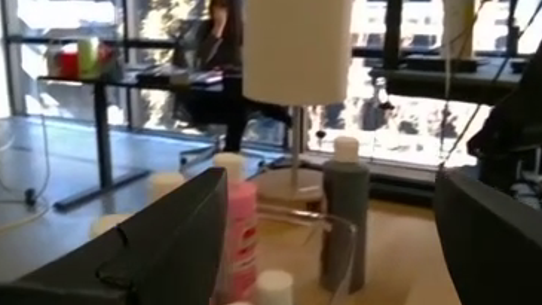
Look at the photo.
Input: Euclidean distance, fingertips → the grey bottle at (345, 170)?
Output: 0.384 m
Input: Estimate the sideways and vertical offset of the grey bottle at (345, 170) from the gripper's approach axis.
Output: 0.049 m to the right, 0.172 m down
